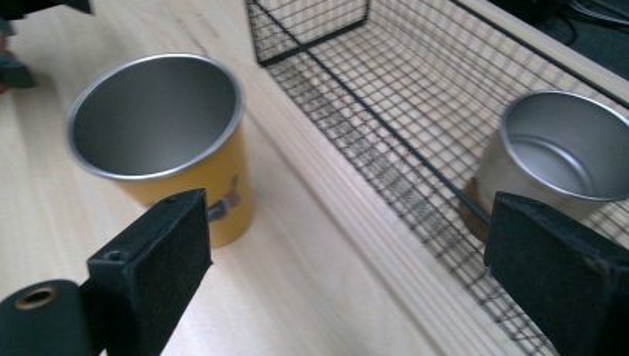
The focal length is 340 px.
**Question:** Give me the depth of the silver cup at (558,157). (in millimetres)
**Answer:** Close to 225 mm.

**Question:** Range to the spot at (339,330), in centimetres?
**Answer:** Somewhere near 21.3 cm.

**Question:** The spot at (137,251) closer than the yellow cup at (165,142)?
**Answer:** Yes.

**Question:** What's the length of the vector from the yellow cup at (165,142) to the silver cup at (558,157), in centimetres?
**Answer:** Roughly 26.4 cm.

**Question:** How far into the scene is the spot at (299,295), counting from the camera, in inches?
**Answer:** I'd say 8.9 in.

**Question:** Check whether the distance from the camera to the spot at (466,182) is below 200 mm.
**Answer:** No.

